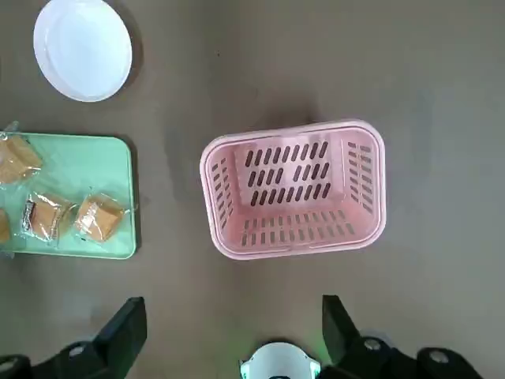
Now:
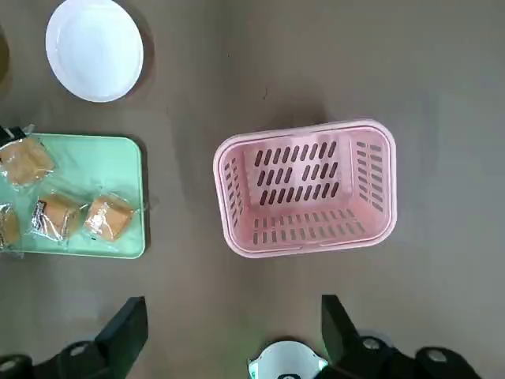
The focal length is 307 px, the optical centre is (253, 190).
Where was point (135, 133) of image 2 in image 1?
[125, 132]
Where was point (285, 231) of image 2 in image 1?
[275, 233]
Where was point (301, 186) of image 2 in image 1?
[292, 187]
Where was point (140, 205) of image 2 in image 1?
[130, 205]
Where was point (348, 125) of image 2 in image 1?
[337, 125]
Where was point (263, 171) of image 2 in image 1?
[253, 172]
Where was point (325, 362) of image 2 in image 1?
[317, 364]
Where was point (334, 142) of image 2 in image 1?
[326, 142]
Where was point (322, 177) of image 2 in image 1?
[313, 177]
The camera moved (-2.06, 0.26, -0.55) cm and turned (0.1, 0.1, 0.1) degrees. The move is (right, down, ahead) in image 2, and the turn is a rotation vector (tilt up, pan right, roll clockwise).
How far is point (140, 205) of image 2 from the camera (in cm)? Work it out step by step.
Same point in image 1: (130, 205)
Lens distortion: small
Without the rotation = (130, 205) rotated by (-0.1, -0.1, -0.1) degrees = (129, 206)
Disparity in x = 129 - 140 = -11 px
Pixels from centre = 129 - 253 = -124 px
Depth = (focal length * move right - pixels from centre * move ahead) / disparity = (307 * (-2.06) - (-124) * (-0.55)) / (-11) = (-632.42 - 68.2) / (-11) = -700.62 / (-11) = 63.7 cm
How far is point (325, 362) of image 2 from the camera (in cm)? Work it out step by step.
Same point in image 1: (317, 364)
Lens distortion: small
Without the rotation = (317, 364) rotated by (-0.1, -0.1, -0.1) degrees = (317, 365)
Disparity in x = 317 - 325 = -8 px, too small to triangulate
Depth ≈ 70.9 cm
